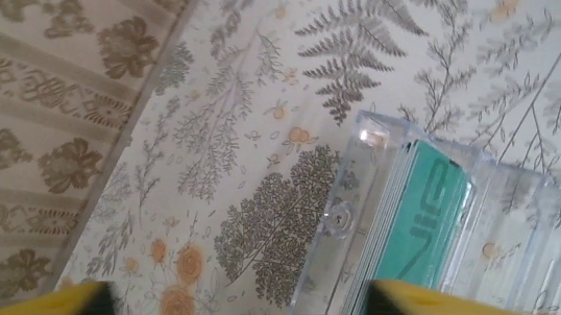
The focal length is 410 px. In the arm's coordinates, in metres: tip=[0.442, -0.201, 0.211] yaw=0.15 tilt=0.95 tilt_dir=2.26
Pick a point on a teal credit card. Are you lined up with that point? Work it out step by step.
Teal credit card: at (437, 191)
Where the gripper would land if lowered straight down: (425, 288)
Offset right in the picture ≈ 0.027 m
Offset up in the picture ≈ 0.042 m
Picture right, in the arm's axes = (cos(yaw), sin(yaw)) = (cos(0.15), sin(0.15)) = (0.989, 0.149)
Picture up, in the arm's axes = (-sin(yaw), cos(yaw)) = (-0.149, 0.989)
Move = offset right · picture right + offset up · picture up = 0.027 · (0.989, 0.149) + 0.042 · (-0.149, 0.989) = (0.020, 0.046) m
New position = tip + move = (0.442, -0.201) + (0.020, 0.046) = (0.462, -0.155) m
Distance to move = √(0.020² + 0.046²) = 0.050 m
Lined up (within 0.02 m)? 0.050 ≥ 0.02, so no
